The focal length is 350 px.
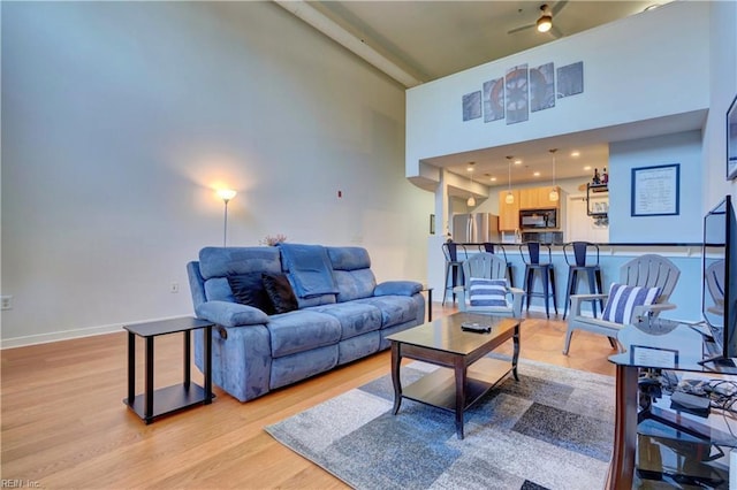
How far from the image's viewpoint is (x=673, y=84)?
147 inches

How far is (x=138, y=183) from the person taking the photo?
399 centimetres

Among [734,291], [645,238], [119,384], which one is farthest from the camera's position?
[645,238]

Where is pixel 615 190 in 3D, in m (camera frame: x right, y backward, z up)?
(3.45, -4.82, 0.76)

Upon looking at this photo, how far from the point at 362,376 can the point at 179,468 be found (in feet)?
4.47

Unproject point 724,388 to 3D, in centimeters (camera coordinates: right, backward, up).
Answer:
(165, -160, -66)

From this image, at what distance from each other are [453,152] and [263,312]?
402 cm

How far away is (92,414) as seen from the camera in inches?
80.3

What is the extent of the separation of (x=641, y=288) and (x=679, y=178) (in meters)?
2.50

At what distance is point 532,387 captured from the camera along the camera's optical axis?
2.44 m

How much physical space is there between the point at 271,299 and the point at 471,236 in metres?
6.02

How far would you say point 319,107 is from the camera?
6059mm

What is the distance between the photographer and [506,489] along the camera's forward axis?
1.41 meters

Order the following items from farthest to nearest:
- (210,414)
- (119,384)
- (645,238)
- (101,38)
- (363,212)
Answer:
(363,212), (645,238), (101,38), (119,384), (210,414)

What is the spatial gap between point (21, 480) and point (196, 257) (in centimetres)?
322

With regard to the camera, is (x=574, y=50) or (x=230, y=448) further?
(x=574, y=50)

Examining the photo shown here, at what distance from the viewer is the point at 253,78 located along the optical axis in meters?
5.07

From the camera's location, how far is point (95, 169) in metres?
3.69

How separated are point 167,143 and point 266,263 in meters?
2.33

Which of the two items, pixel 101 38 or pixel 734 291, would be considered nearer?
pixel 734 291

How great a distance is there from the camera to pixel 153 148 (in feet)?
13.4

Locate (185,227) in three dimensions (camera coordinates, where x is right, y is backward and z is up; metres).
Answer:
(-2.33, -4.41, 0.23)

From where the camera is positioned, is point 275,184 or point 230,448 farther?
point 275,184
